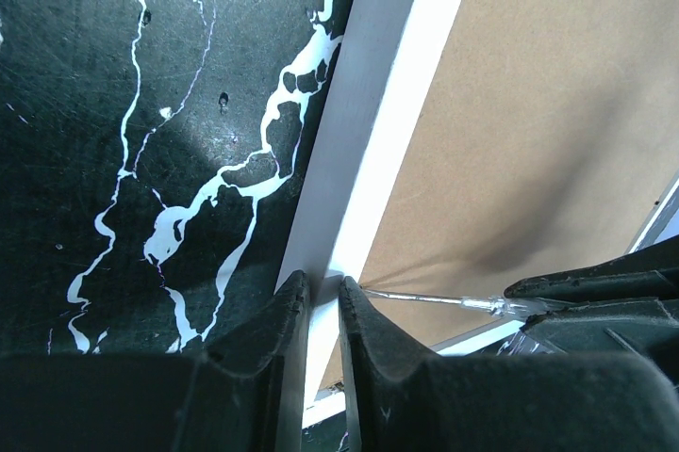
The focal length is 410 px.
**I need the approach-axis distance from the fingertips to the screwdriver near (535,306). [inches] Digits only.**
0.5

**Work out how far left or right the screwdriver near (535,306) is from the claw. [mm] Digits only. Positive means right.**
99

